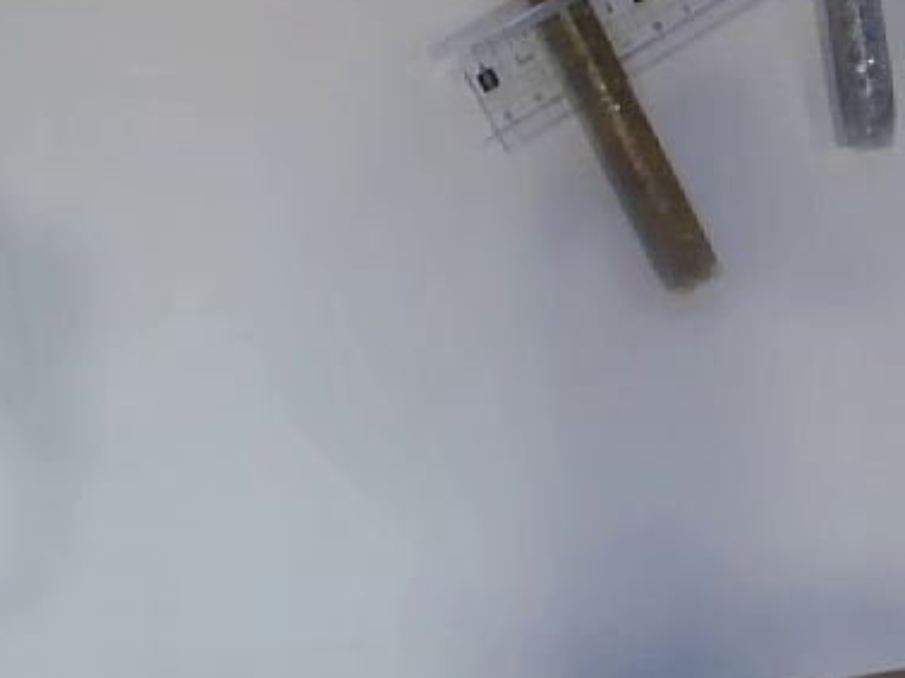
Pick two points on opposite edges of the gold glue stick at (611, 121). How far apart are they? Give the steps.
Actual size ~ 1.6 cm
Opposite edges: (586, 134), (640, 108)
Apparent size = sqrt((640 - 586)**2 + (134 - 108)**2) = 60 px
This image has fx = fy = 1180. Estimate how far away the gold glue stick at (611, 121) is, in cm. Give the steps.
Distance from the camera = focal length * actual size / apparent size = 1180 * 1.6 / 60 = 31.5 cm
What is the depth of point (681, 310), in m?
0.350
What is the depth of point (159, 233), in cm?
31.9
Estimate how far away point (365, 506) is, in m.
0.336
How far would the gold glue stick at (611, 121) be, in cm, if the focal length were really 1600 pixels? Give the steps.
Distance from the camera = focal length * actual size / apparent size = 1600 * 1.6 / 60 = 42.7 cm
